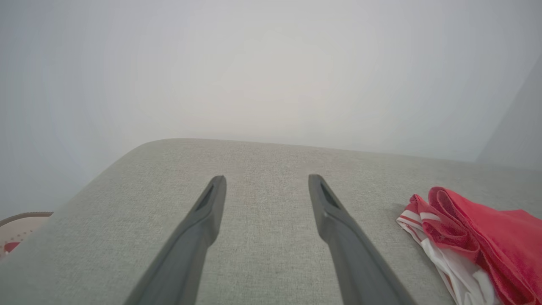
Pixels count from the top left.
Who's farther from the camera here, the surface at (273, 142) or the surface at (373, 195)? the surface at (273, 142)
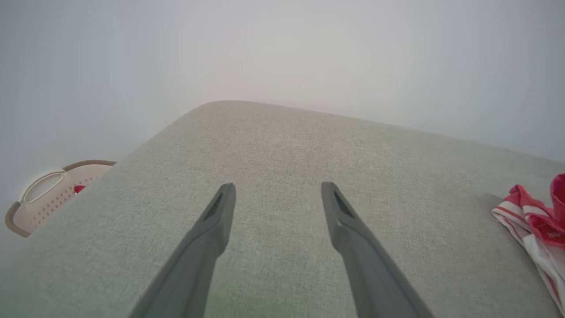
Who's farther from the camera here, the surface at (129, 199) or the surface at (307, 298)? the surface at (129, 199)
